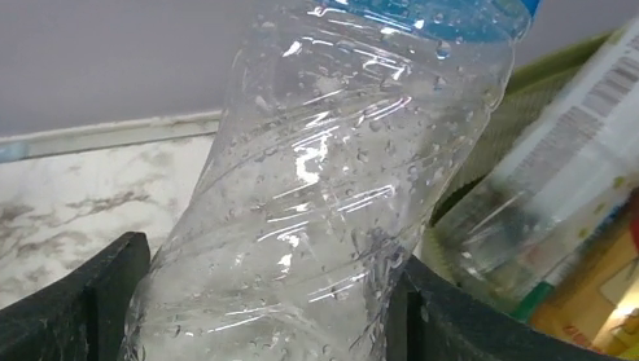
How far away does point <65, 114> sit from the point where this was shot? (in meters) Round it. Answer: Roughly 0.67 meters.
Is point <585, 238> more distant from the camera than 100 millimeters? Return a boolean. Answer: True
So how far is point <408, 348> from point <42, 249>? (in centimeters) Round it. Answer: Roughly 62 centimeters.
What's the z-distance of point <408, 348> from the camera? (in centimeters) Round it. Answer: Roughly 10 centimeters.
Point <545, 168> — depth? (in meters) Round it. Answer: Roughly 0.30 meters.
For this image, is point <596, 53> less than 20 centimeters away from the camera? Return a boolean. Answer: False
